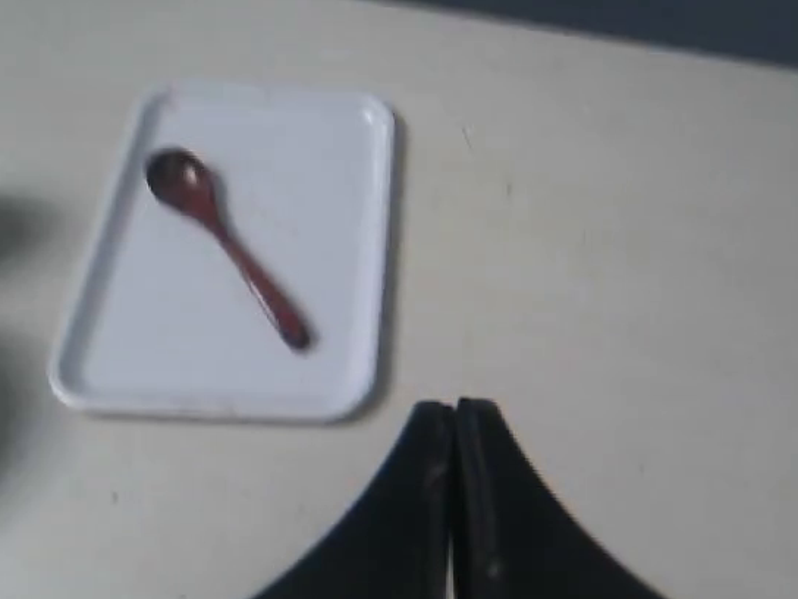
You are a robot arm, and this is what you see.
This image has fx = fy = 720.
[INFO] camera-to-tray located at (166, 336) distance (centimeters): 46.6
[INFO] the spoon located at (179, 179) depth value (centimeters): 52.5
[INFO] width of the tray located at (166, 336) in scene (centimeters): 19.7
